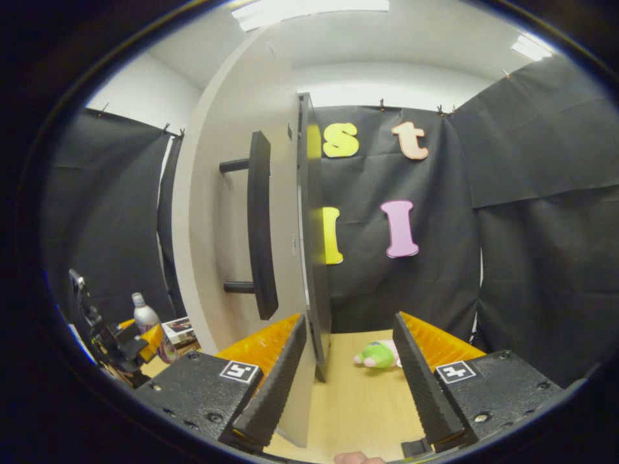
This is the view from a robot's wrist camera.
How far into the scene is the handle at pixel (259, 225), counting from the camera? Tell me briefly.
The camera is 13.2 centimeters from the handle at pixel (259, 225).

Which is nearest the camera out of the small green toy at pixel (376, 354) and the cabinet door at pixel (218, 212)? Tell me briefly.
The cabinet door is nearer.

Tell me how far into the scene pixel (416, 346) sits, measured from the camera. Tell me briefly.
Around 8.3 centimeters.

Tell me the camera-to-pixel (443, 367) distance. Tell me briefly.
Roughly 5.4 centimeters from the viewpoint.

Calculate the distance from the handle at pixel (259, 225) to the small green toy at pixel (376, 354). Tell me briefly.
Looks like 61.4 centimeters.

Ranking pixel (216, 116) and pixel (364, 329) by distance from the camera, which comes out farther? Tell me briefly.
The more distant is pixel (364, 329).

